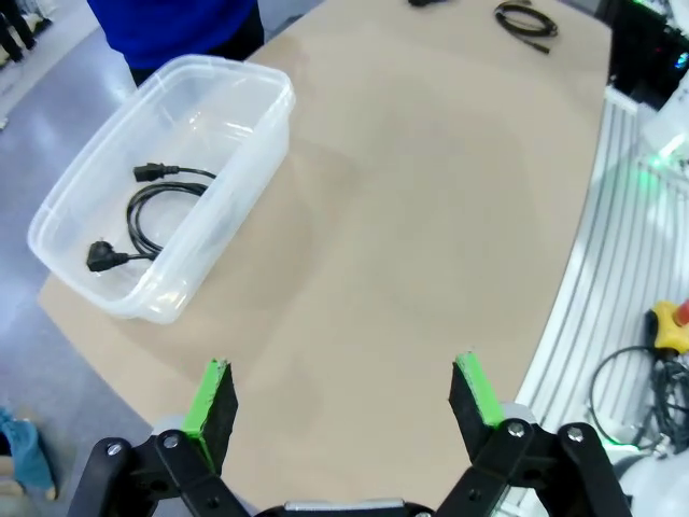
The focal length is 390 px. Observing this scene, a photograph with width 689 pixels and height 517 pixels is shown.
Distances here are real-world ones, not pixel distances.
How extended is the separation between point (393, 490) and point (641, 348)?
1.630ft

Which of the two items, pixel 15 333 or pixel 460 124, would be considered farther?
pixel 15 333

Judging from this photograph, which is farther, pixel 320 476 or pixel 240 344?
pixel 240 344

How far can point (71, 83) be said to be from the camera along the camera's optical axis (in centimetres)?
205.4

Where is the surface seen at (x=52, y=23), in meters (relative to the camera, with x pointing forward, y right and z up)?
(2.586, -2.960, 2.457)

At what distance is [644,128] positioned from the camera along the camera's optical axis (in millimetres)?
711

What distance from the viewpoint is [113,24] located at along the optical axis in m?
0.587

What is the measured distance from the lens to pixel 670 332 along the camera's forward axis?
46.9cm

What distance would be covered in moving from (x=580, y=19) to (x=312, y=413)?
1.025 metres

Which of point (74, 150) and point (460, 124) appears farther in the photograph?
point (74, 150)

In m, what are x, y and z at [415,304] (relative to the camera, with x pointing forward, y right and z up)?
(0.422, 0.079, -0.043)

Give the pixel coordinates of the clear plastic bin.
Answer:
(264, 81)

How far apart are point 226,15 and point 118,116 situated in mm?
449

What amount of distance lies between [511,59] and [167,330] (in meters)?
0.708

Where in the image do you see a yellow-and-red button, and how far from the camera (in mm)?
[670,325], 474 mm

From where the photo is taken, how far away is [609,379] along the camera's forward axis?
507 mm

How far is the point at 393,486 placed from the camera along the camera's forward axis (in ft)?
1.126

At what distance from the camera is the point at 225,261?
450 mm

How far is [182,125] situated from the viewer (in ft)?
1.680
